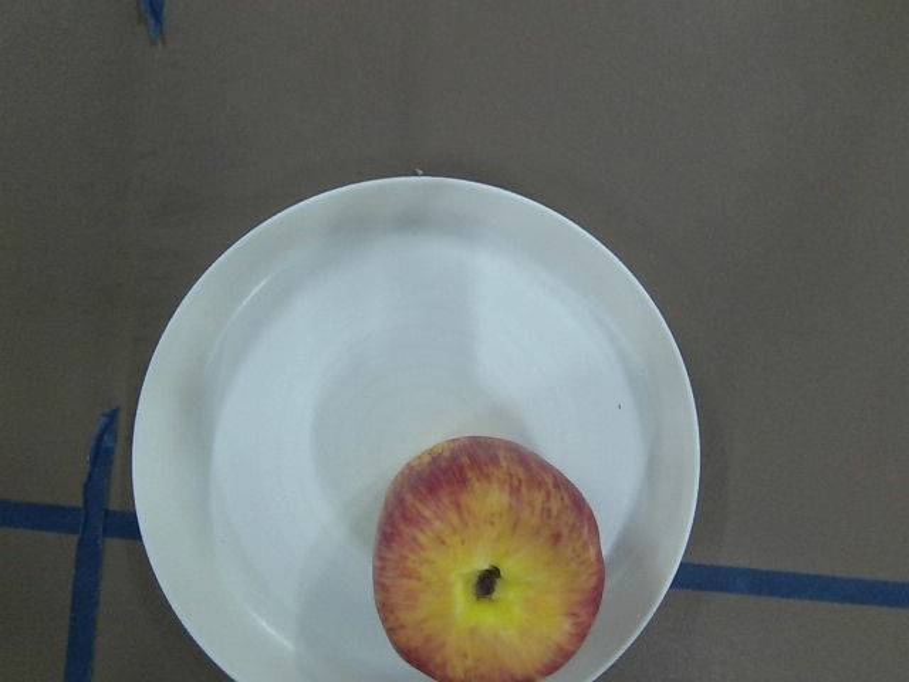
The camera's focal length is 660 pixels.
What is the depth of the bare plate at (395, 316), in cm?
21.4
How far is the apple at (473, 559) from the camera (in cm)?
18.2
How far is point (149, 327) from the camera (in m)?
0.230
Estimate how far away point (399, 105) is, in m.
0.231
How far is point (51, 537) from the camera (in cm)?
23.0
